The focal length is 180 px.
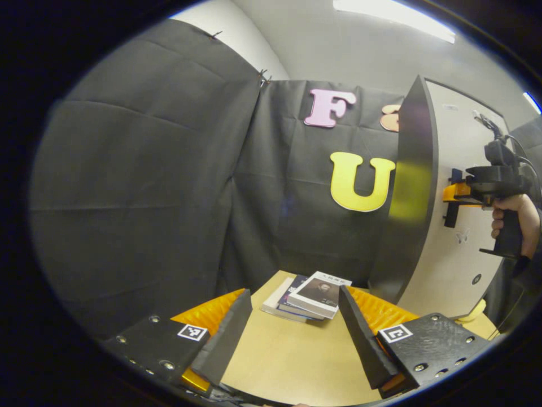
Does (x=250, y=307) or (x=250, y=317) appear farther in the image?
(x=250, y=317)

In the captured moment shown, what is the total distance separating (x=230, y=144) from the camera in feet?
2.938

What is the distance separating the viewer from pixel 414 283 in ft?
0.946

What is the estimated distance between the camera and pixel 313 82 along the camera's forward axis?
958mm

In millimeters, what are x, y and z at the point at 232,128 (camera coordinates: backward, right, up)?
(-890, -218, 458)

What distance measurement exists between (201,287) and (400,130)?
1256mm

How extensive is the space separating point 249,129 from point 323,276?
3.136ft

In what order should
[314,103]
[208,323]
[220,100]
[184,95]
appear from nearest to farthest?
[208,323] < [184,95] < [220,100] < [314,103]

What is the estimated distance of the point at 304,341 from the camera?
0.399 metres

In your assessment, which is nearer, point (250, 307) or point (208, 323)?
point (208, 323)

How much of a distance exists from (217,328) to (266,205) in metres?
0.844

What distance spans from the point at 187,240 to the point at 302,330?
631mm

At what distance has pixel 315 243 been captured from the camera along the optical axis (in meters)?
0.854

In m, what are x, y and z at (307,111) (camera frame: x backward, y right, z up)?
(-0.933, 0.198, 0.629)

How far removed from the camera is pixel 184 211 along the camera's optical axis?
729 mm

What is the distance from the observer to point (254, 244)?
93.5 centimetres

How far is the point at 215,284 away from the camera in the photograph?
0.887 m

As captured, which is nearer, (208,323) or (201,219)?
(208,323)

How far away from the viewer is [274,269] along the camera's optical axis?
0.932m

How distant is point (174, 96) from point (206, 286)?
3.417 ft

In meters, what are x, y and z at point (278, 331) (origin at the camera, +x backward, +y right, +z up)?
(-0.449, 0.006, -0.473)

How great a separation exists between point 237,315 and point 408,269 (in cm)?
40.7

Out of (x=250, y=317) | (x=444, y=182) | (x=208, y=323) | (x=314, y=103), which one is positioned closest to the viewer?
(x=208, y=323)
